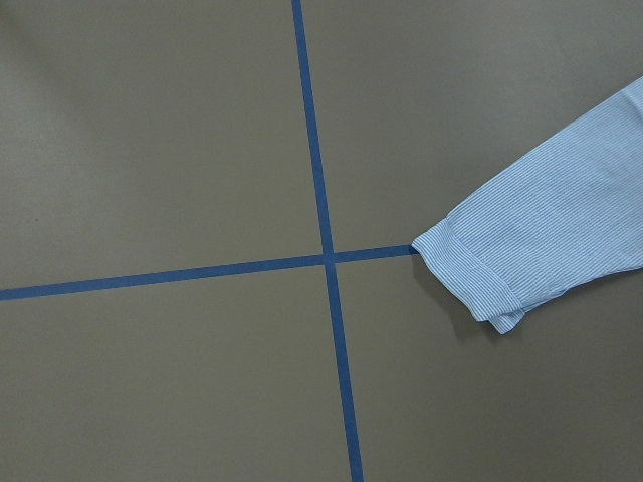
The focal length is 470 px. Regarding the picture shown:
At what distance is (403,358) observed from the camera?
415 millimetres

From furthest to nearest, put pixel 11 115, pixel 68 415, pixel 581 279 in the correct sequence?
pixel 11 115, pixel 581 279, pixel 68 415

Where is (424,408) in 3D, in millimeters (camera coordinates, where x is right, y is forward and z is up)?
(89, 406, -143)

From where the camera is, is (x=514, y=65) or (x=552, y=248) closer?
(x=552, y=248)

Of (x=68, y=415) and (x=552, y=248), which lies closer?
(x=68, y=415)

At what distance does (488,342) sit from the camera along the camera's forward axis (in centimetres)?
42.2

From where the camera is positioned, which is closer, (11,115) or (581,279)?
(581,279)

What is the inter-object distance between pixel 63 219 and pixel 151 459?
231mm

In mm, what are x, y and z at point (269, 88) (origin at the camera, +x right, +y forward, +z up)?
(-53, 478, 159)

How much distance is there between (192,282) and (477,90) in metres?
0.346

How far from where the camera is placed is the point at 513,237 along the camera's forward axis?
0.446 m

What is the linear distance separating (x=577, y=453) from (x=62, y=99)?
22.98 inches

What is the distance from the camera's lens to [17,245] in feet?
1.411

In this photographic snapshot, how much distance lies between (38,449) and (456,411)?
35.5cm

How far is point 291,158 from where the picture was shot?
0.460 meters

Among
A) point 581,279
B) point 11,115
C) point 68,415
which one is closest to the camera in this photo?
point 68,415

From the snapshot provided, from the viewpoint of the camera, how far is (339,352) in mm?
415

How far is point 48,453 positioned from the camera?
0.387m

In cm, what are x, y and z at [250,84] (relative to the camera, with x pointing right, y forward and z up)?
(-7.3, 47.8, 16.3)

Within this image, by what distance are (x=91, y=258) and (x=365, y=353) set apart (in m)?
0.264

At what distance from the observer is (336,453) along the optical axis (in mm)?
394

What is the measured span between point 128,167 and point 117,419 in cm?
23.1

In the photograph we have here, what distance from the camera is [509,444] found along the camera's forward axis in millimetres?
401
